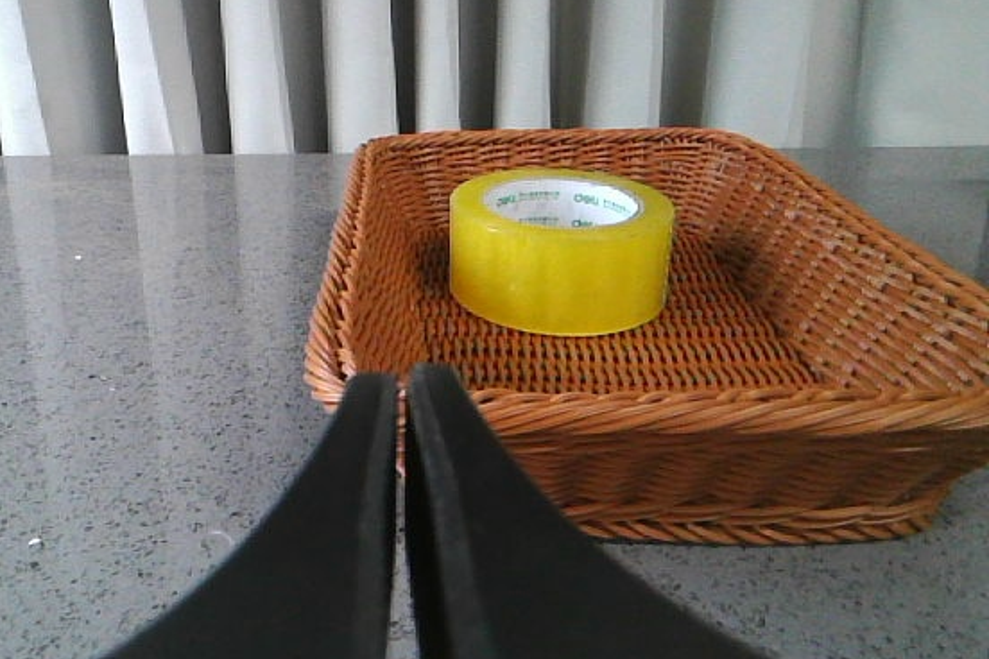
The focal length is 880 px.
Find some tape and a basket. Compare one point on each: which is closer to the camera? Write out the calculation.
Tape: at (561, 251), depth ~ 39.7 cm
Basket: at (799, 400), depth ~ 25.7 cm
Compare the depths: 25.7 < 39.7
Answer: basket
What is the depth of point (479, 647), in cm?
6.2
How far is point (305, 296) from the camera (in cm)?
49.0
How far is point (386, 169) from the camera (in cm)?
52.9
